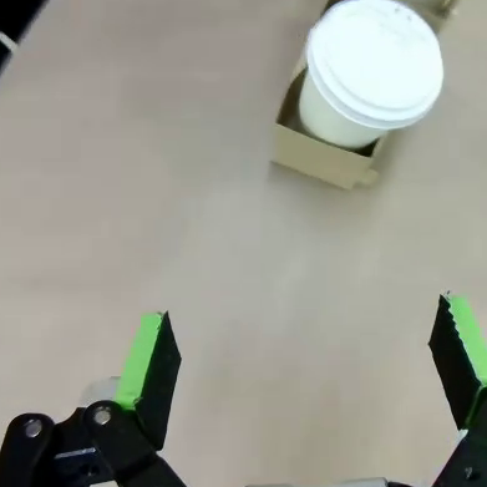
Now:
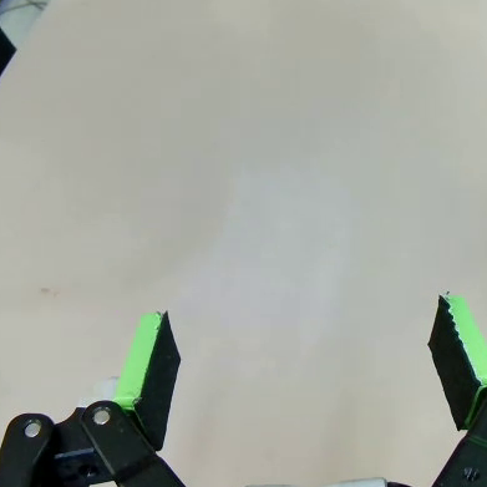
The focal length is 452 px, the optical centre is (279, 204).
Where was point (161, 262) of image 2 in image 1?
[139, 264]
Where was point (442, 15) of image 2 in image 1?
[439, 40]
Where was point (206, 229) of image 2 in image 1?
[181, 239]
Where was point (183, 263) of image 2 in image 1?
[159, 268]
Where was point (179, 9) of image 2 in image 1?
[179, 14]
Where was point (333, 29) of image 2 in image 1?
hidden
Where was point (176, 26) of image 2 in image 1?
[174, 32]
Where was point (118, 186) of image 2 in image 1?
[107, 189]
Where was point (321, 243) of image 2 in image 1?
[284, 263]
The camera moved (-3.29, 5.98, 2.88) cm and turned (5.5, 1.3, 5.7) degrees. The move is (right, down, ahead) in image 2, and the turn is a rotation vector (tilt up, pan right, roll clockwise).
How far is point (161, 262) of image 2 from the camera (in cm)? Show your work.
In image 1: (139, 264)
Lens distortion: too large to triangulate
Depth by eye ≈ 36.7 cm
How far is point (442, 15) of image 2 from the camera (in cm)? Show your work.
In image 1: (439, 40)
Lens distortion: too large to triangulate
Depth by eye ≈ 47.4 cm
